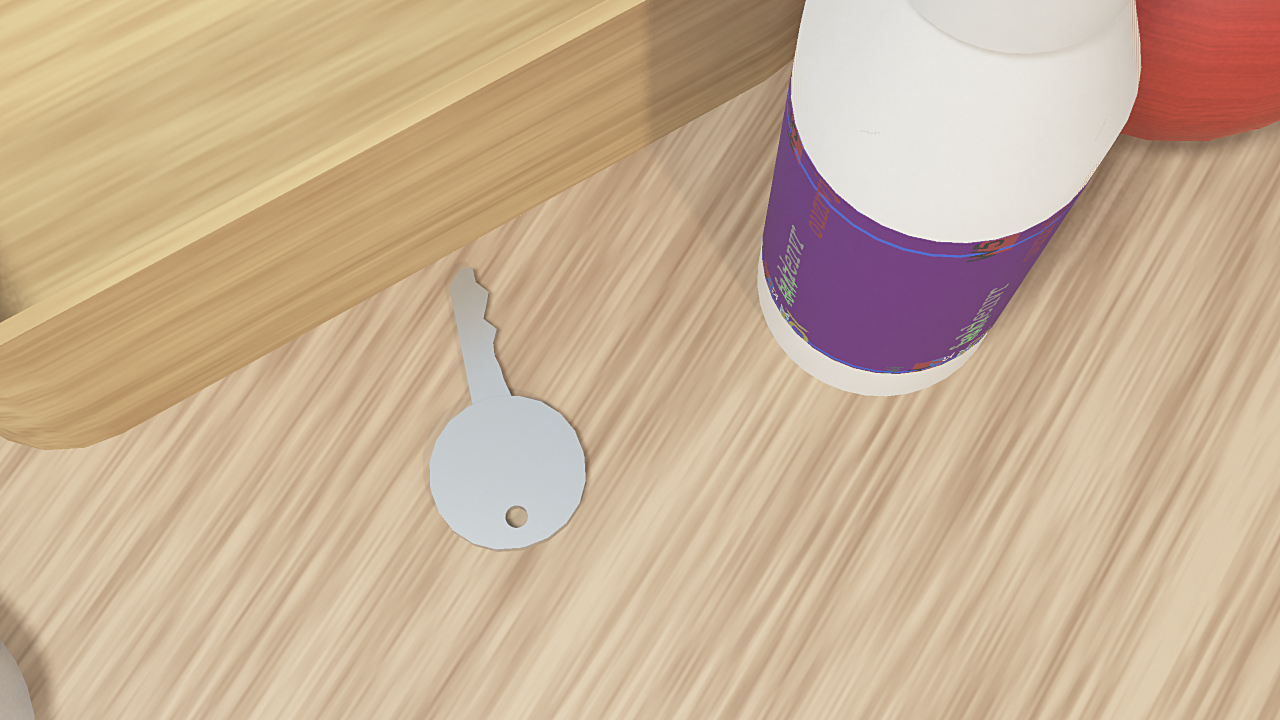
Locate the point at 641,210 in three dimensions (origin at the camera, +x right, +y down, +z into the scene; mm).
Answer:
(0, -28, 298)

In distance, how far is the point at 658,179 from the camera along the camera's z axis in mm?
300

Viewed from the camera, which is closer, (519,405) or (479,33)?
(519,405)

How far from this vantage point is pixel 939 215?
20.4cm

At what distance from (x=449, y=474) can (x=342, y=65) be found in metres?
0.08

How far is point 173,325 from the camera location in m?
0.26

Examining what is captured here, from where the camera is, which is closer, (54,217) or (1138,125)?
(1138,125)

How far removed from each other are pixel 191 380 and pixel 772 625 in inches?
4.39

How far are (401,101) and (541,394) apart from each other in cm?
6.3

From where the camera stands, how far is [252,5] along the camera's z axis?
308mm

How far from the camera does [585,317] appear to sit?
0.29 metres

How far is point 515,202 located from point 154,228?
6.7 centimetres

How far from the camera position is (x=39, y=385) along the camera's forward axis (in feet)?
0.83

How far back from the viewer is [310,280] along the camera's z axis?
27.3cm

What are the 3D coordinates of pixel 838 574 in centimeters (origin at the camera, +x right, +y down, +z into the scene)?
(3.5, 3.8, 27.8)

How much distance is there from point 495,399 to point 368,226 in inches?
1.57

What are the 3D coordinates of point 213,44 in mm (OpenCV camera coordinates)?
(-82, -61, 305)

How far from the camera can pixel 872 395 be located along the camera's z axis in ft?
0.94

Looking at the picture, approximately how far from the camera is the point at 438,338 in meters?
0.29
